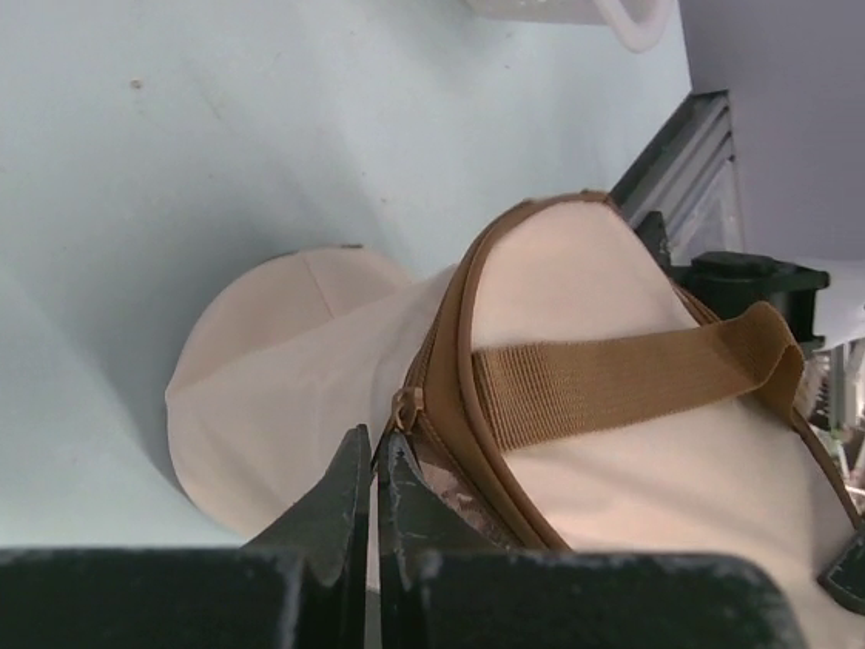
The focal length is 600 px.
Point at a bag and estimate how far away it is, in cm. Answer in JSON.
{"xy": [578, 407], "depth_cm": 16.4}
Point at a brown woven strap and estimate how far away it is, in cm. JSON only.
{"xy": [545, 392], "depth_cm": 16.0}
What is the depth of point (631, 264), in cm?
21.0
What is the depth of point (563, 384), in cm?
16.5
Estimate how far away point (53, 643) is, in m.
0.032
